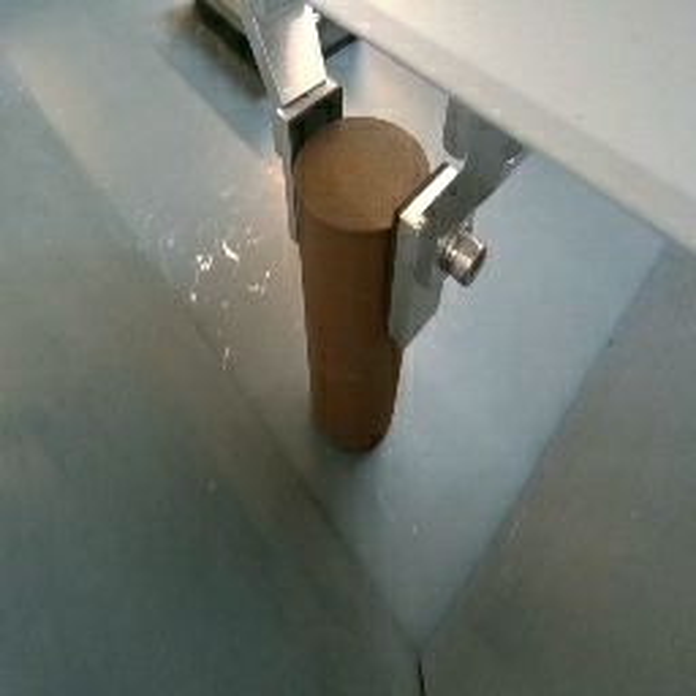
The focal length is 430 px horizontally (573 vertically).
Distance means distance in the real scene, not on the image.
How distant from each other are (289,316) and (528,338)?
0.129m

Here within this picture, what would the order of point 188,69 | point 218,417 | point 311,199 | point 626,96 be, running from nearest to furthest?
point 626,96 → point 311,199 → point 218,417 → point 188,69

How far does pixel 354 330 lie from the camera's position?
140 mm

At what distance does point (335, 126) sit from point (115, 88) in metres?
0.246

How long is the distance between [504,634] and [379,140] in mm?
130

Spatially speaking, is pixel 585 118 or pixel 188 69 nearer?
pixel 585 118

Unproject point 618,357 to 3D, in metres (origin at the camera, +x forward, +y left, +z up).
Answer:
(0.209, -0.139, -0.004)

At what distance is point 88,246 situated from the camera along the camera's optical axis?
0.199m

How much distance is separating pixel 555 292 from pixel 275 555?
191 millimetres

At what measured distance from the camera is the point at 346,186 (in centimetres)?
12.1

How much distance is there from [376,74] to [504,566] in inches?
10.76

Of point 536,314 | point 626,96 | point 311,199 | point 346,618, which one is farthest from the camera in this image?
point 536,314

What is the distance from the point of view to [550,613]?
0.140 meters

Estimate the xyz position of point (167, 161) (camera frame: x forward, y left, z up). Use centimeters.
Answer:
(27.1, 11.1, 9.0)

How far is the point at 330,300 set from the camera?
13.4 centimetres

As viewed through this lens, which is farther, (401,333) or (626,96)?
(401,333)

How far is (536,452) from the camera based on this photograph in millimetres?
201

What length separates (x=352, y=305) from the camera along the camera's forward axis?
13.3 cm

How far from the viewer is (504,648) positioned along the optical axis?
140 mm

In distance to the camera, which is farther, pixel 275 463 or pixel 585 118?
pixel 275 463

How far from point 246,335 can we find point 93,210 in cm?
9.7

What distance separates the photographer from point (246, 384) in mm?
208

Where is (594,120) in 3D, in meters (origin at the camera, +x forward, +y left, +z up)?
(0.063, -0.038, 0.025)
